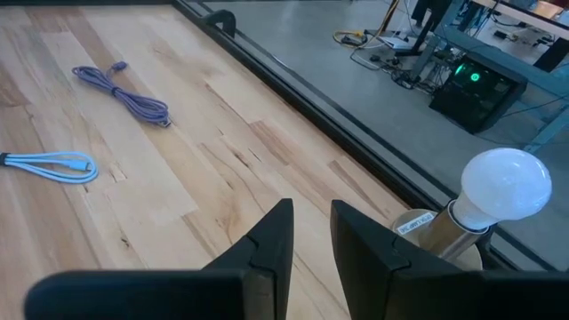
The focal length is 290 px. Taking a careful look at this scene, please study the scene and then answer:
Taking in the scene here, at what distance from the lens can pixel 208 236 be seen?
0.28 metres

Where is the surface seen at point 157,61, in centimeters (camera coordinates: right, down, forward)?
(-21.3, -16.6, 48.2)

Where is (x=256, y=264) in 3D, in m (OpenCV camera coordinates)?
(-0.006, 0.022, 0.062)

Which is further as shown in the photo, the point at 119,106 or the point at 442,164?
the point at 442,164

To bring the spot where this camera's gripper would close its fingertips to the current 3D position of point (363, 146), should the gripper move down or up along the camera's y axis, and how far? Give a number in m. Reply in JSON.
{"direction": "up", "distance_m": 0.041}

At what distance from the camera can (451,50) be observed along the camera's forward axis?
263.9 centimetres

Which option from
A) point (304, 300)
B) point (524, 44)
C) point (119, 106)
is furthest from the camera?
point (524, 44)

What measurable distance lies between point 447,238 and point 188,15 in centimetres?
63.6

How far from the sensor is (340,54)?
2899 mm

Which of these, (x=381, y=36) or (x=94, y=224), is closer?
(x=94, y=224)

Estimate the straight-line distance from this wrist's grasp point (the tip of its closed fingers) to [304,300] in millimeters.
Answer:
187

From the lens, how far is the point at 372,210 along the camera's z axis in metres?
0.36

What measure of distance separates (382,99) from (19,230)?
2511 mm

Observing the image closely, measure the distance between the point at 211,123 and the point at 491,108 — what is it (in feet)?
8.25

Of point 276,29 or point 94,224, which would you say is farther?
point 276,29

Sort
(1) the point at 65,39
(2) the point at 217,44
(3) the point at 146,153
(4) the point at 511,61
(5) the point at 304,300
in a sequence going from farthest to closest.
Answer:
1. (4) the point at 511,61
2. (2) the point at 217,44
3. (1) the point at 65,39
4. (3) the point at 146,153
5. (5) the point at 304,300

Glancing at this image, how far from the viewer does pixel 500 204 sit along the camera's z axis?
22.6 cm

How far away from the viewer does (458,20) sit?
2.66 metres

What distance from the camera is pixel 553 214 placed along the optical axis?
6.275 feet

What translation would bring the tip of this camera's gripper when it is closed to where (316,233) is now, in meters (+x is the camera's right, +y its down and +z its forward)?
(0.023, 0.059, 0.209)

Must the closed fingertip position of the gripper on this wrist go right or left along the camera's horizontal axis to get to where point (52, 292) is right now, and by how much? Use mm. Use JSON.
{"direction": "left", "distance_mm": 40}

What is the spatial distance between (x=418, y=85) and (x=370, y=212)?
2805mm

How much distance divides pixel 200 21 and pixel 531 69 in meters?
2.58

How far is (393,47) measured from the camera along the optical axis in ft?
9.84

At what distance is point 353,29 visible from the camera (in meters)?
3.45

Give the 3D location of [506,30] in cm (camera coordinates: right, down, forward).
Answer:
(207.8, -124.1, 274.6)

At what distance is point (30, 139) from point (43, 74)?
13.2 centimetres
